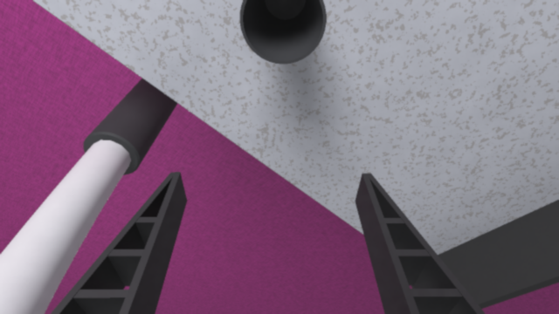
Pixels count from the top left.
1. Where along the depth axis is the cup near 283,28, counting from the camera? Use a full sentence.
The cup near 283,28 lies at roughly 36.2 centimetres from the camera.
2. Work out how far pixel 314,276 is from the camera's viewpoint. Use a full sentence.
Pixel 314,276 is at a depth of 225.4 centimetres.
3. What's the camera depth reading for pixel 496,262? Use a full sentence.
In camera coordinates, pixel 496,262 has a depth of 57.6 centimetres.
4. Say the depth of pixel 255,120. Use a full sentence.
The camera sees pixel 255,120 at a depth of 47.8 centimetres.
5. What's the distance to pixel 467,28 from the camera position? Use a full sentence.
Judging by eye, pixel 467,28 is 38.5 centimetres from the camera.
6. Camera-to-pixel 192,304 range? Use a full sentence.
The z-distance from the camera to pixel 192,304 is 258.4 centimetres.
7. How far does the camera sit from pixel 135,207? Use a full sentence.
From the viewpoint of this photo, pixel 135,207 is 186.1 centimetres away.
